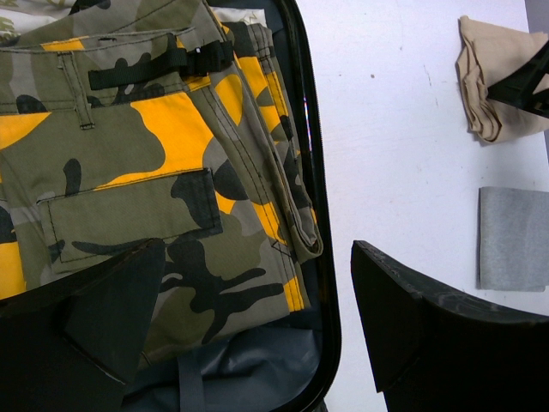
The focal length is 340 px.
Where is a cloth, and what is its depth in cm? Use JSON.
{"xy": [513, 257], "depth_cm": 56.4}
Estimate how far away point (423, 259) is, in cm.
51.0
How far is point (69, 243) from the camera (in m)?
0.25
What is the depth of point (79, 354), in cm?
8.5
